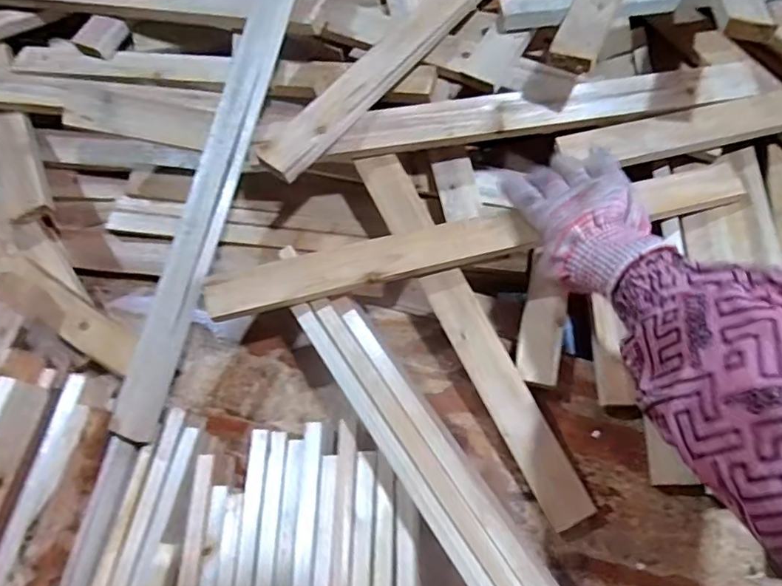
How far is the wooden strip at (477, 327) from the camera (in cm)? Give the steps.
Endpoints: (372, 157), (576, 523)
Actual span ≈ 38.4 cm
Span in the image = √((576 - 372)² + (523 - 157)²) = 419 px
Focal length ≈ 540 px
Distance from the camera = focal length × actual span / span in the image = 540 × 38.4 / 419 = 49.5 cm
